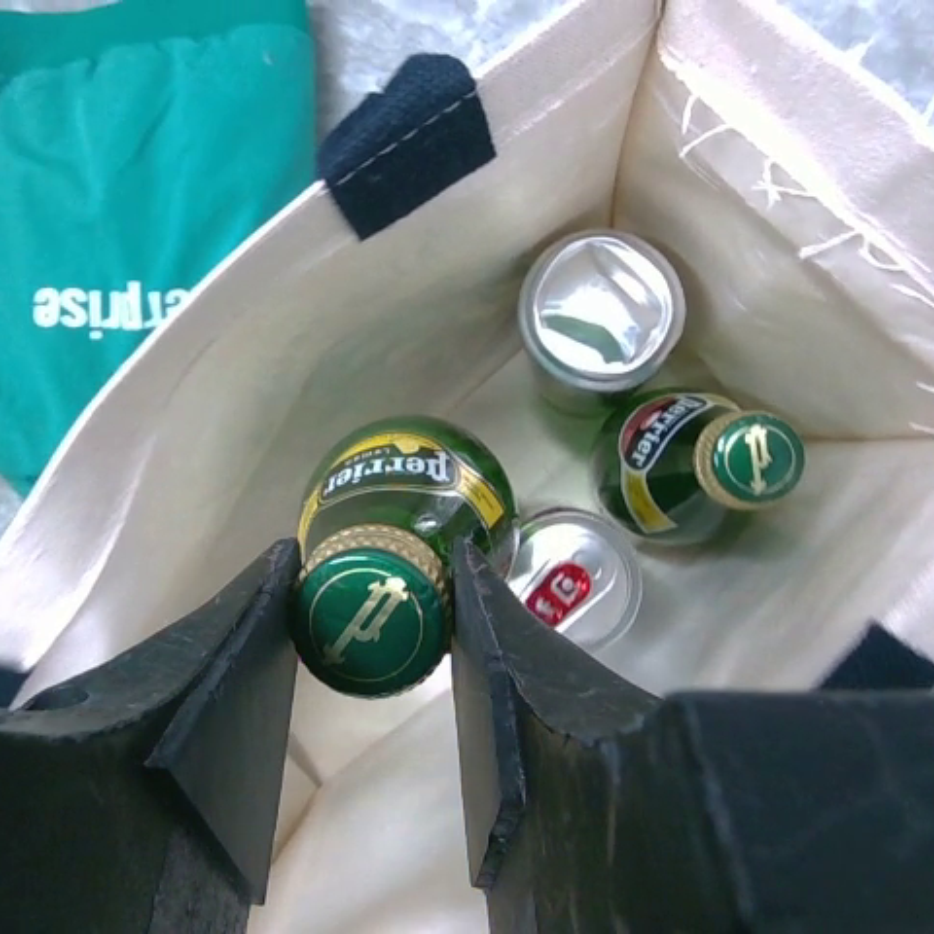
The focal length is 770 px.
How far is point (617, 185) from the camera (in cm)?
26.2
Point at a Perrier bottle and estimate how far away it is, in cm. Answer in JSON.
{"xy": [411, 485], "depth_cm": 17.0}
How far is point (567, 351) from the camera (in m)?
0.261
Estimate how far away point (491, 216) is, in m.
0.224
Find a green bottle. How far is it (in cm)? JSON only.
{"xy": [662, 446], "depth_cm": 26.7}
